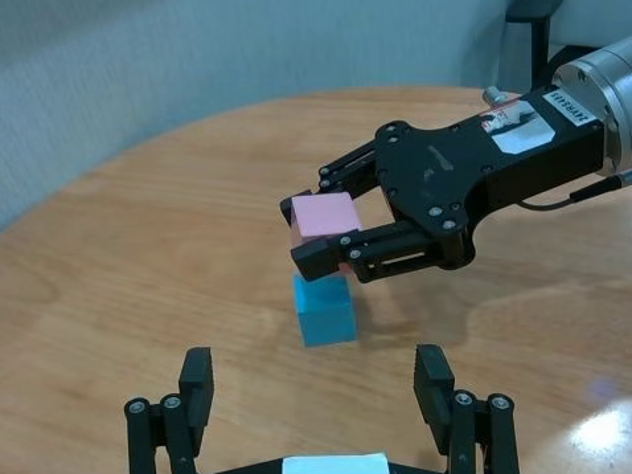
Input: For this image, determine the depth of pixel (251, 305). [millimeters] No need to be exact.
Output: 327mm
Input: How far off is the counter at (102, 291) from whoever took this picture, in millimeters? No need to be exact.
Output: 352mm
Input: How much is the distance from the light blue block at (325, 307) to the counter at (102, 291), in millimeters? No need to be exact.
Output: 171mm
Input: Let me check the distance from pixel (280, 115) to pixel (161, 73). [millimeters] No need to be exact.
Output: 133mm
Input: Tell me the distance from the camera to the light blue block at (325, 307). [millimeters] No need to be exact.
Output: 278mm
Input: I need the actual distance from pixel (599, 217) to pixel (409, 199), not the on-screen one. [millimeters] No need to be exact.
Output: 178mm
